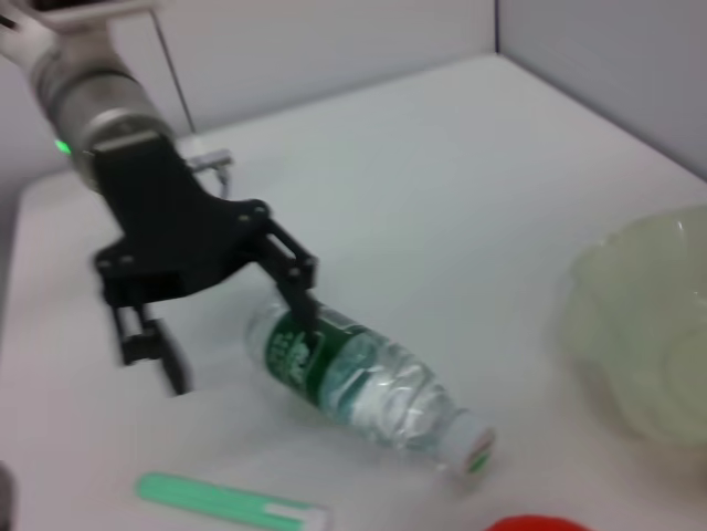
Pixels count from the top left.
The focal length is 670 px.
<question>I'd like the distance from the camera to pixel (621, 252).
Options: 32in | 18in | 56in</question>
<answer>18in</answer>
<question>Could you check if pixel (524, 378) is closer to the camera than 7.8in?
Options: Yes | No</question>
<answer>No</answer>
<question>depth from camera for the bottle seen at (365, 381)
Options: 25in | 42in | 15in | 69in</question>
<answer>15in</answer>
<question>Estimate depth: pixel (144, 287).
Options: 8in | 22in | 35in | 14in</question>
<answer>14in</answer>
<question>Estimate how far from the lens pixel (662, 445) is.
Options: 15in | 10in</question>
<answer>15in</answer>
<question>How far from the camera would you say pixel (377, 325) is?
Options: 20in | 32in | 53in</question>
<answer>20in</answer>
<question>For this image, determine the depth of pixel (562, 313).
Options: 28in | 63in | 19in | 42in</question>
<answer>19in</answer>
<question>I want to know how far pixel (500, 30) is from the camera.
Options: 23in | 76in | 34in | 51in</question>
<answer>34in</answer>
